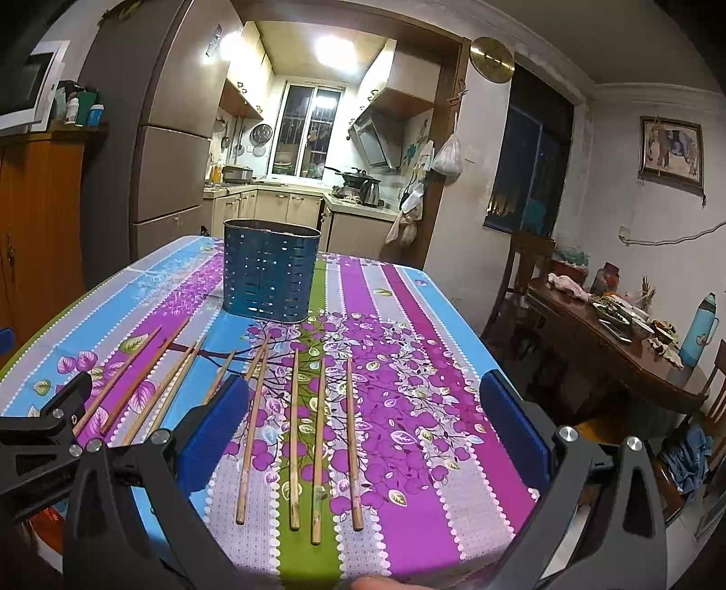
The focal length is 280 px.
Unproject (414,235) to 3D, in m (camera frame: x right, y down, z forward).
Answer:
(0.305, -0.397, 1.675)

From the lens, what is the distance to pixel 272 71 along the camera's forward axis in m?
2.37

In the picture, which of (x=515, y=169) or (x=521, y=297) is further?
(x=521, y=297)

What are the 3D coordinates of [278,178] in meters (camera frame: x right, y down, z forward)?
(-1.131, -1.589, 3.278)

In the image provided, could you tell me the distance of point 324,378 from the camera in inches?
12.71

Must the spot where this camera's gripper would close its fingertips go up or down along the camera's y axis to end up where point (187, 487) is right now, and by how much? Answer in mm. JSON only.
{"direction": "down", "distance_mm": 18}

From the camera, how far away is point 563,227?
1.86 metres

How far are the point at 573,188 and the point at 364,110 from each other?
6.435ft

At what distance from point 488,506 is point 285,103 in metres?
4.03

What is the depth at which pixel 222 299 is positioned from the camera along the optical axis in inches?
17.55

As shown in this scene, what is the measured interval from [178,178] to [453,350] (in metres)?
1.19

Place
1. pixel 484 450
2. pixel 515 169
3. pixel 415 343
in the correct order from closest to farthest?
pixel 484 450
pixel 415 343
pixel 515 169

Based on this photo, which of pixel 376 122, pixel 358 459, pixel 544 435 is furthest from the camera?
pixel 376 122

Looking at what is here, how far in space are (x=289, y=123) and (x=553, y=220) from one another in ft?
10.73

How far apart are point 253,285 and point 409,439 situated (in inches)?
11.97

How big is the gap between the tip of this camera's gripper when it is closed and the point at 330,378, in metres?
0.22

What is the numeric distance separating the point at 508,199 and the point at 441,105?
802mm

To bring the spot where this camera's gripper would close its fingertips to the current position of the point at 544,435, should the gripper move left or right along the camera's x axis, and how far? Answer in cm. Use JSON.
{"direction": "right", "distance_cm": 5.6}

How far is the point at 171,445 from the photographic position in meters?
0.06

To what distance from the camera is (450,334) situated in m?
0.51

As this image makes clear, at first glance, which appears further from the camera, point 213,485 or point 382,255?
point 382,255

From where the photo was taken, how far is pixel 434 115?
5.027ft

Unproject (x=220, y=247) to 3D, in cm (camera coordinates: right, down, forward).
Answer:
(-40.3, -14.8, 69.4)

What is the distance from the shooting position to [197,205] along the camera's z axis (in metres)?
1.15

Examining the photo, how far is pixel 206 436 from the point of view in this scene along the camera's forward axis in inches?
2.87

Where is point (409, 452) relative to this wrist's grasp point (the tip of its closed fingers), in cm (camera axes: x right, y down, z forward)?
(4.4, 11.8, 12.1)

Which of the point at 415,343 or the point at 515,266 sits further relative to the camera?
the point at 515,266
